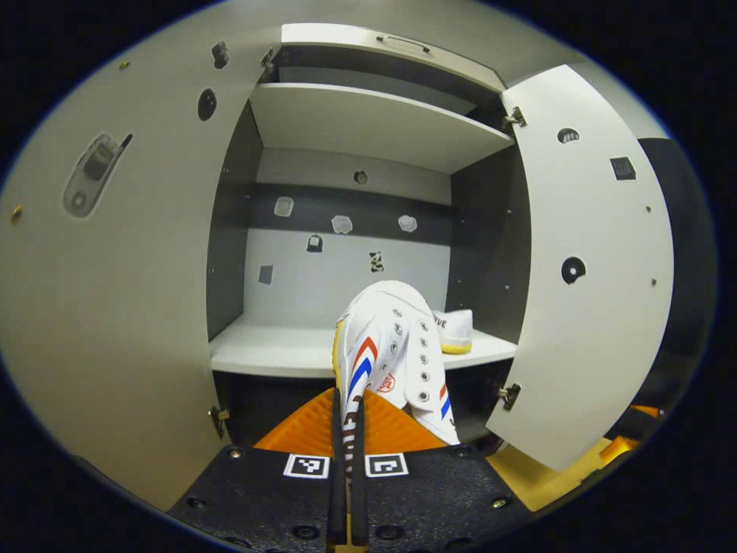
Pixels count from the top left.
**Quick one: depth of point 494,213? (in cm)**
43.4 cm

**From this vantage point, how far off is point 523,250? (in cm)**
35.9 cm

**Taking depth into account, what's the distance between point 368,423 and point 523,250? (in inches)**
15.6 in

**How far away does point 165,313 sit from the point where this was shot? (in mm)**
136 mm

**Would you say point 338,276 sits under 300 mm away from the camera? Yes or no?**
no

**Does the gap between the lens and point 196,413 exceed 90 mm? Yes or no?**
yes

